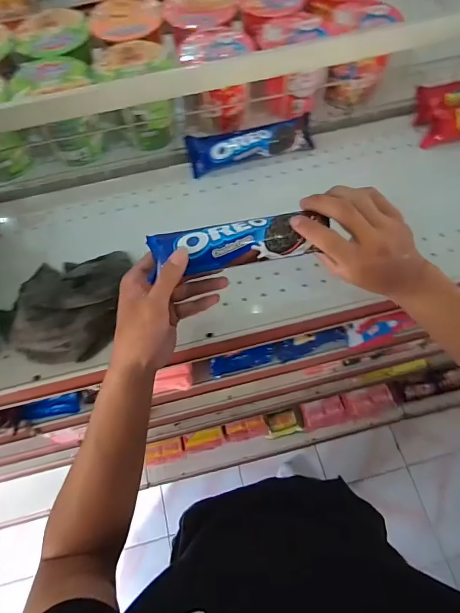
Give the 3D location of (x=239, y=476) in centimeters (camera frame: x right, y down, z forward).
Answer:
(3.4, 61.9, 135.5)

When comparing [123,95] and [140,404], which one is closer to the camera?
[140,404]

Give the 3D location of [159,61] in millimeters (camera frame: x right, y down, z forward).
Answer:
(-98, -342, 517)

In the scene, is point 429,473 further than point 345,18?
Yes

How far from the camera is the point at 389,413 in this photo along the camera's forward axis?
1271 mm

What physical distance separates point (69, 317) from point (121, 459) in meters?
0.163

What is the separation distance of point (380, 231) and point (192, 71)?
1.231 feet

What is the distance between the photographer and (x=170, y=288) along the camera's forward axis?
34.1 centimetres

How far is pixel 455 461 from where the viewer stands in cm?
134.2

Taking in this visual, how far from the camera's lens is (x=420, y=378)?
47.89 inches

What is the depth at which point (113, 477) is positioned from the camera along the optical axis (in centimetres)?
37.9

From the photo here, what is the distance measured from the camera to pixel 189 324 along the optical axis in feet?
1.513

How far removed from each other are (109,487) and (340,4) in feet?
2.303

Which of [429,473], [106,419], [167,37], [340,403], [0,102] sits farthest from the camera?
[429,473]

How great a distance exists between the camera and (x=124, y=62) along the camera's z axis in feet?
1.687

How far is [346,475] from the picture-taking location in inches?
53.04

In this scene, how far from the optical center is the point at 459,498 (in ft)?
4.252

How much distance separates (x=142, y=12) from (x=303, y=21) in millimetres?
243

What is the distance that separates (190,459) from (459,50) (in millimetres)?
1177

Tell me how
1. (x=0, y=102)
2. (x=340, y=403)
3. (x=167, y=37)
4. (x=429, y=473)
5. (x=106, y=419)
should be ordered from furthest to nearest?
(x=429, y=473), (x=340, y=403), (x=167, y=37), (x=0, y=102), (x=106, y=419)

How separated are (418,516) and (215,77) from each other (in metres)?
1.451

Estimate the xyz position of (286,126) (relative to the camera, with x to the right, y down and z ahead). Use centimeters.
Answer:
(8.3, -26.4, 54.4)

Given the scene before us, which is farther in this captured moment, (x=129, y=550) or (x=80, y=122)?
(x=129, y=550)
